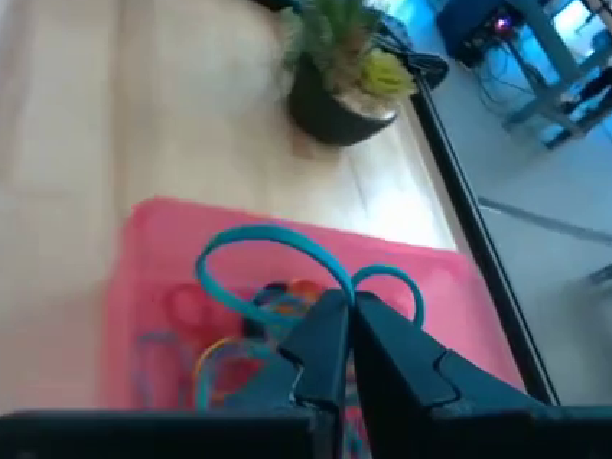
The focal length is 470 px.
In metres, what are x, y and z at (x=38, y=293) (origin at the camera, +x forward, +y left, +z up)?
(0.232, 0.132, -0.032)

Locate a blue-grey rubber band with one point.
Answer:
[273, 244]

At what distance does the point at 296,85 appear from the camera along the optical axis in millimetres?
403

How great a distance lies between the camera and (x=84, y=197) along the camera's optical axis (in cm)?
27.3

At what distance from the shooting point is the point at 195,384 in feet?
0.817

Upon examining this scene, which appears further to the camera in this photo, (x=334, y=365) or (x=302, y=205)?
(x=302, y=205)

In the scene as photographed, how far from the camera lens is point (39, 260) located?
24.1cm

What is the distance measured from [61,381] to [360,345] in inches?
7.20

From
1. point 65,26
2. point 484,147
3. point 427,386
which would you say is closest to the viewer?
point 427,386

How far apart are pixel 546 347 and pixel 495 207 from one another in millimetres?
771

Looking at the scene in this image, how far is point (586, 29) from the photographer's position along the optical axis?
9.542 ft

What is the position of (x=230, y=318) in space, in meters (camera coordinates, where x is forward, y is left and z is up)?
(0.282, 0.045, -0.053)

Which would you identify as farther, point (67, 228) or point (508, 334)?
point (508, 334)

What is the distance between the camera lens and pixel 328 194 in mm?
400

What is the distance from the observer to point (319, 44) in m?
0.368

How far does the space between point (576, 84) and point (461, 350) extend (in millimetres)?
3142

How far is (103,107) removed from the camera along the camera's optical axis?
31.3 cm
